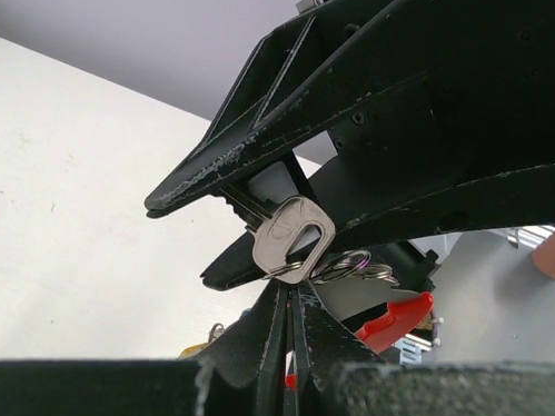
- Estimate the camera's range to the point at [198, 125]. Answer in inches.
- 29.1 inches
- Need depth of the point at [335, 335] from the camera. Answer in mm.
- 90 millimeters
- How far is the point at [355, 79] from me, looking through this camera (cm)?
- 11.3 centimeters
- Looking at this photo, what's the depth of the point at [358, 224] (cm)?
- 13.3 centimeters
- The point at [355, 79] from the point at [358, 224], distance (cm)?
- 4.3 centimeters
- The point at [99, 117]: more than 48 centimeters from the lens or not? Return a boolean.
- true
